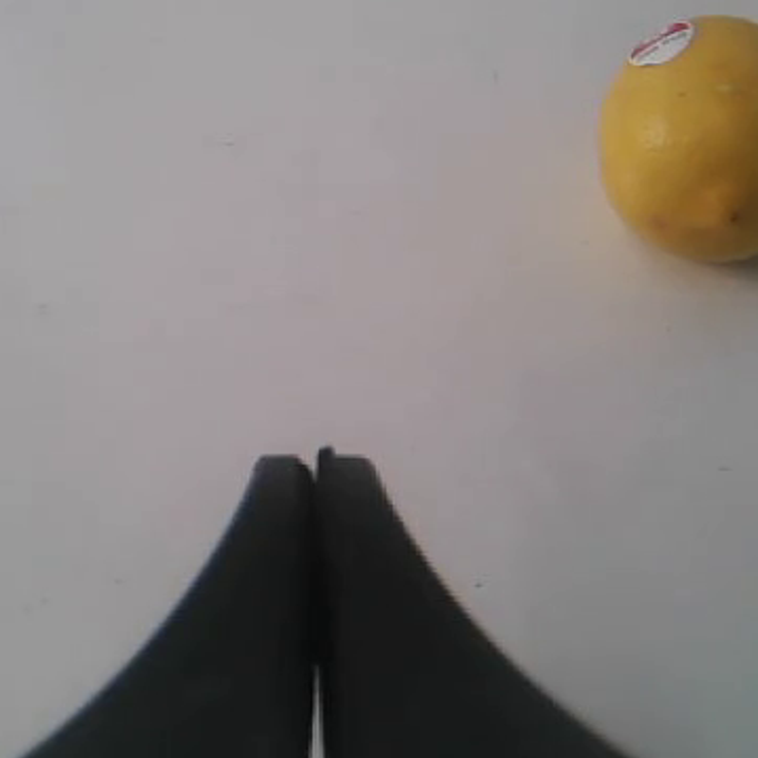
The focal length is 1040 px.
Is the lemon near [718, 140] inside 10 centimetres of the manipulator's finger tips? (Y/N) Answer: N.
